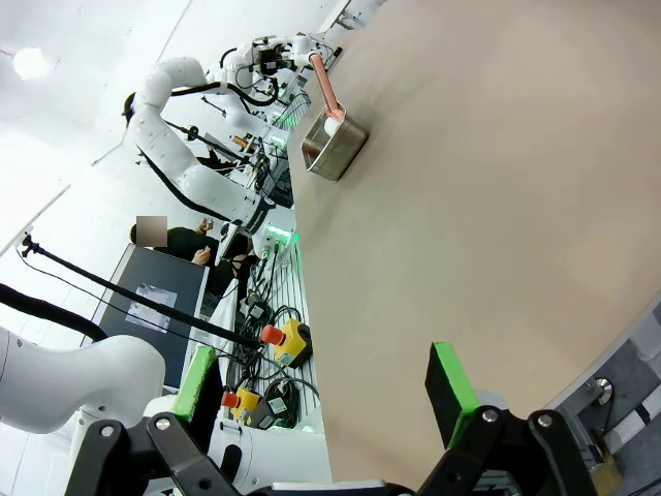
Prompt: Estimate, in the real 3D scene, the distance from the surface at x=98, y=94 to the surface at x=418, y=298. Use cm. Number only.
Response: 439.7

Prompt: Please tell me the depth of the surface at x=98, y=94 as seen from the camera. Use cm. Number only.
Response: 333.2

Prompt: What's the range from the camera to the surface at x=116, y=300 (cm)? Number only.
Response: 115.8

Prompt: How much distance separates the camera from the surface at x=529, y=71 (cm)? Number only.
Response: 32.0

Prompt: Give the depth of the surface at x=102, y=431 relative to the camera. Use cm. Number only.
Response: 8.5

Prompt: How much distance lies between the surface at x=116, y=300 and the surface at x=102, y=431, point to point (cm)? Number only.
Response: 127.9

